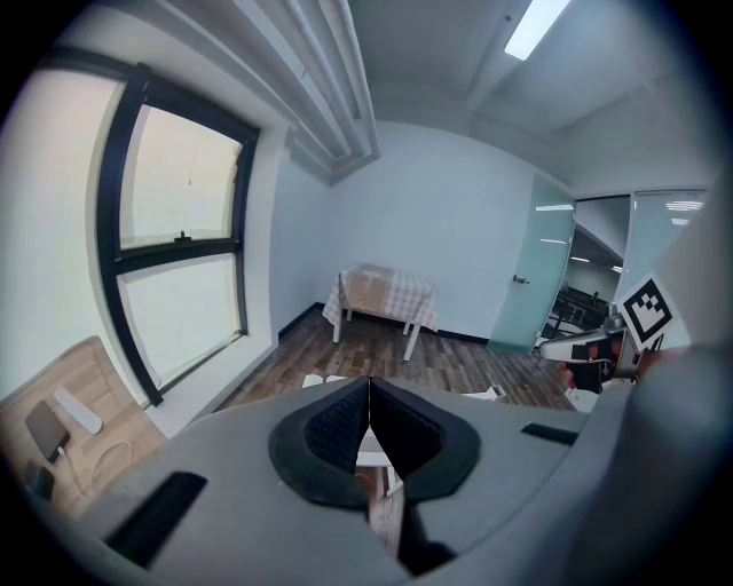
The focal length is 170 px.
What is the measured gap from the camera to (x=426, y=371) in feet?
4.91

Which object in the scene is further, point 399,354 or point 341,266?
point 341,266

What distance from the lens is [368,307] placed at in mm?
1448

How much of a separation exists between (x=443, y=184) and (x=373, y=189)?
78.1cm

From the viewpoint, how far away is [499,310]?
6.383 feet

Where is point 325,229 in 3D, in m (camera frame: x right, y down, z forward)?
(-0.520, -0.769, 1.972)

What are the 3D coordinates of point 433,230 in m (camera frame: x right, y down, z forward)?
(0.719, -0.706, 1.812)

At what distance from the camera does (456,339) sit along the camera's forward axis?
2147 millimetres

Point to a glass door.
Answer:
(531, 279)

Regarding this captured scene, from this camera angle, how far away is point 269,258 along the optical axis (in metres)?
1.10

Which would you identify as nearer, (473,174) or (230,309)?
(230,309)

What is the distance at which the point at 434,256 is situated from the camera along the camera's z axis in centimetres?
189.1

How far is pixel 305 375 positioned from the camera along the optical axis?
1200 mm

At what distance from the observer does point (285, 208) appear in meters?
1.17

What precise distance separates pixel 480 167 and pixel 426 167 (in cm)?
64.1

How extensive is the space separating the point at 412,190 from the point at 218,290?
206.0 centimetres

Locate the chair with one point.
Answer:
[316,379]

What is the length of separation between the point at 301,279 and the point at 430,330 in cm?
169.1

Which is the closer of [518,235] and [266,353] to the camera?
[266,353]
